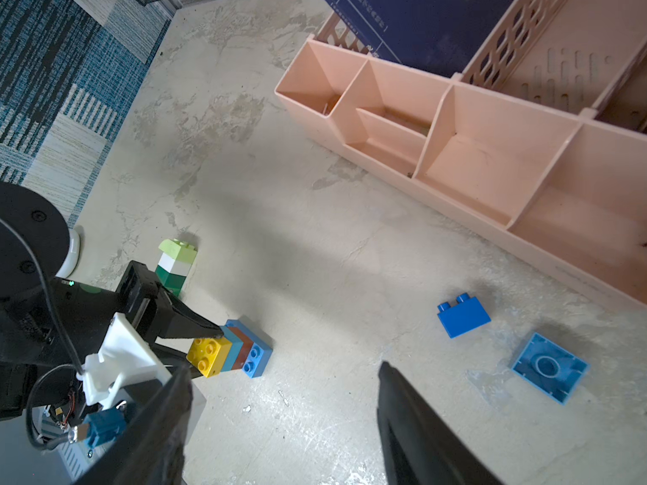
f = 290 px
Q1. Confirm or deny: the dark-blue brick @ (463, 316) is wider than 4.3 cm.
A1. No.

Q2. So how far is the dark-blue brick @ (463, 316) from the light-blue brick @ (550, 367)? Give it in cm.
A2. Approximately 5.9 cm.

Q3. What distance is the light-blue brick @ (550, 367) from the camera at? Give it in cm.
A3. Approximately 20.2 cm.

